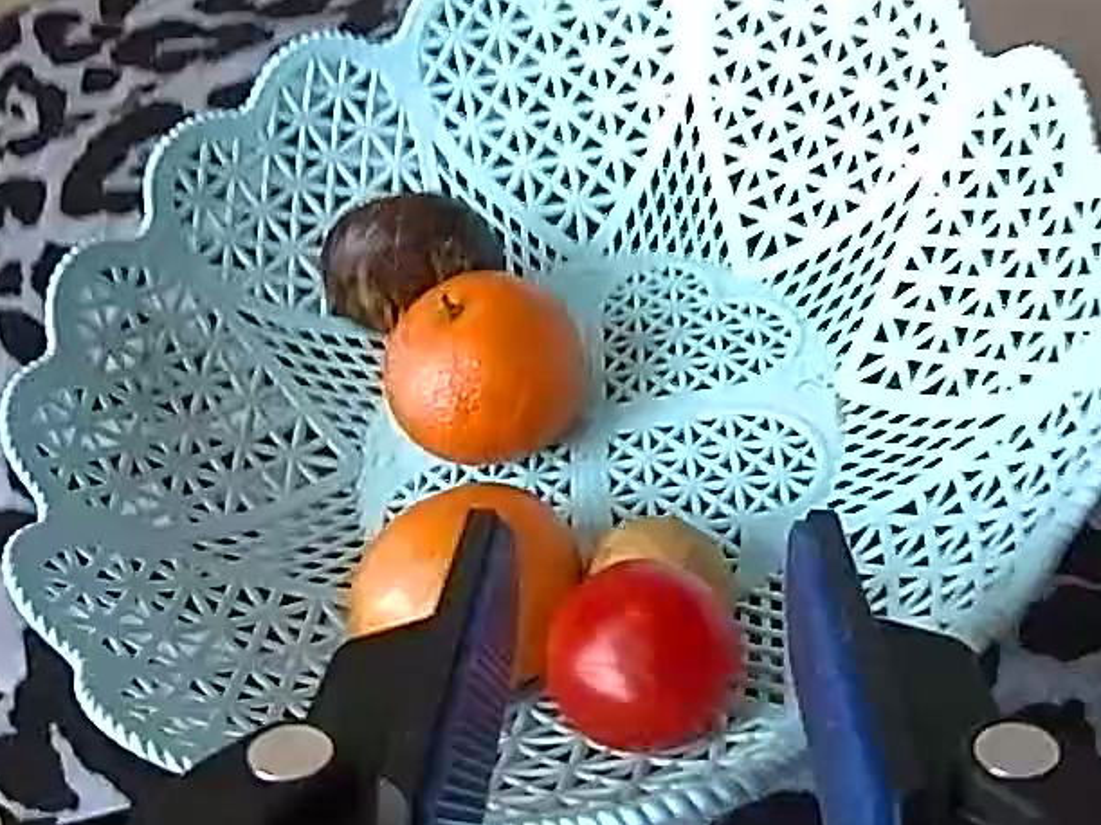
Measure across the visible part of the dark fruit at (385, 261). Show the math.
Real size ≈ 3.7 cm
Edges: (326, 293), (475, 213)
Size in pixels = √((475 - 326)² + (293 - 213)²) = 169 px
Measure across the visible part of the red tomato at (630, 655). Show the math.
Real size ≈ 3.0 cm
Edges: (545, 648), (740, 666)
Size in pixels = √((740 - 545)² + (666 - 648)²) = 196 px
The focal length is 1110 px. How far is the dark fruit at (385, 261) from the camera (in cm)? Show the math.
Distance from the camera = focal length · real size / size in pixels = 1110 · 3.7 / 169 = 24.3 cm
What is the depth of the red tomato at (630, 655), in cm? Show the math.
Distance from the camera = focal length · real size / size in pixels = 1110 · 3.0 / 196 = 17.0 cm
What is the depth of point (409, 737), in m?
0.082
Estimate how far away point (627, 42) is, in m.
0.277
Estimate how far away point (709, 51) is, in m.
0.270
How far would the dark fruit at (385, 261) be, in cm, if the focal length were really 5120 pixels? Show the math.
Distance from the camera = focal length · real size / size in pixels = 5120 · 3.7 / 169 = 112.1 cm
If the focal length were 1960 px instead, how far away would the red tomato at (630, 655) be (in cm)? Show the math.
Distance from the camera = focal length · real size / size in pixels = 1960 · 3.0 / 196 = 30.0 cm
